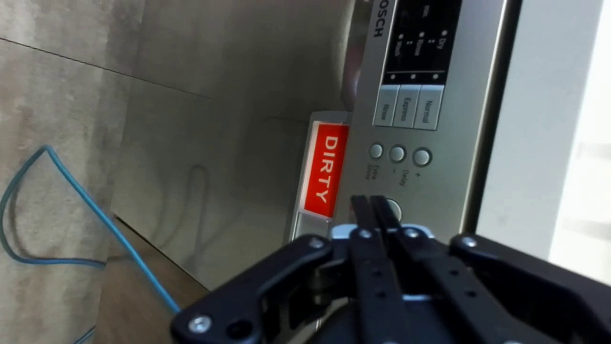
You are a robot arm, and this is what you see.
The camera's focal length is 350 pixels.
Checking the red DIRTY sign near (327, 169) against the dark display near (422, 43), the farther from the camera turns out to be the red DIRTY sign.
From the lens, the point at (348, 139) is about 26.9 cm away.
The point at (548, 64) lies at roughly 19.3 cm from the camera.
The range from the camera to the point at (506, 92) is 20.5 cm.
